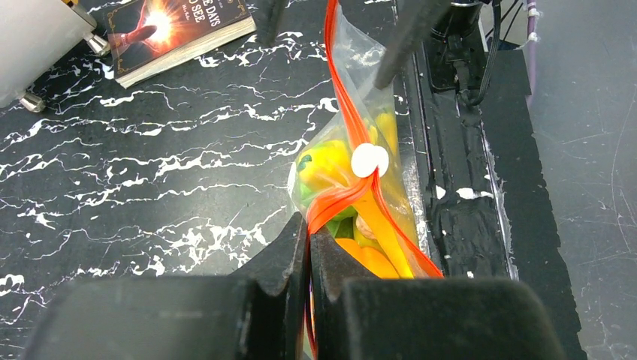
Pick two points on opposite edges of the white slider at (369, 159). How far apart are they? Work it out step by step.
True size: about 1.6 cm
Edge pixels: (368, 143), (370, 174)
Size in pixels = sqrt((370 - 368)^2 + (174 - 143)^2) = 31 px
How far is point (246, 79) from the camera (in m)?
0.438
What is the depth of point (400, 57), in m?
0.137
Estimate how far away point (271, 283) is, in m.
0.075
